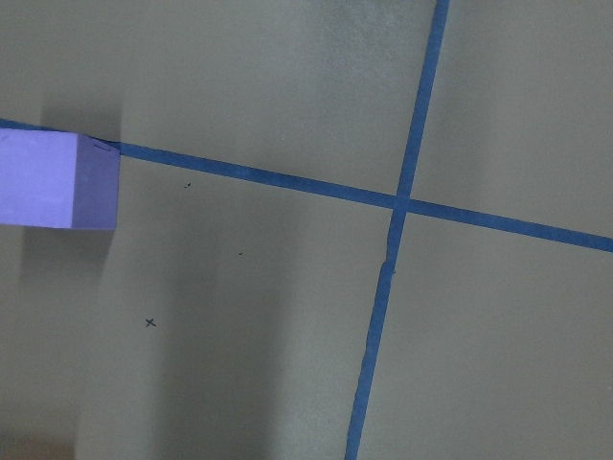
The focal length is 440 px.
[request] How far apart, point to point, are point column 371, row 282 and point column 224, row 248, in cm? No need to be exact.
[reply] 11
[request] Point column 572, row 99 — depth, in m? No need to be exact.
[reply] 0.33
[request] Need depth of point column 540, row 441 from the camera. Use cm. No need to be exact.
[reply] 33
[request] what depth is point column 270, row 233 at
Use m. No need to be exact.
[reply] 0.33
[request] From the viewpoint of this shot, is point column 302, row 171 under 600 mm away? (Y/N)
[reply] Y.
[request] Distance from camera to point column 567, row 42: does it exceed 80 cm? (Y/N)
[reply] N.
